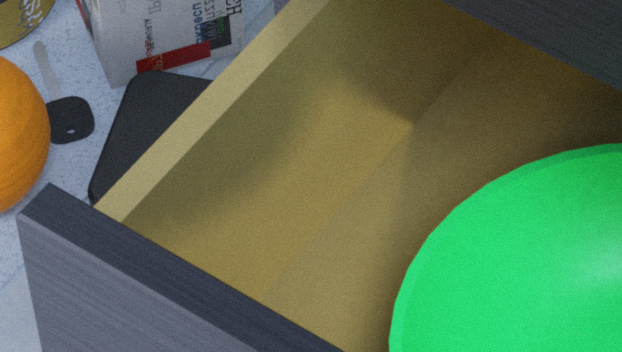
The key @ 63,107 is how far from point 350,234?

They're about 362 mm apart.

Please compute the straight-line distance between point 385,85 and point 53,95.

Roughly 375 mm.

Say whether point 53,71 sits closer to the lens than point 569,104 does.

no

If I'm looking through this camera, how far away is the key @ 63,107?

Maybe 1045 mm.

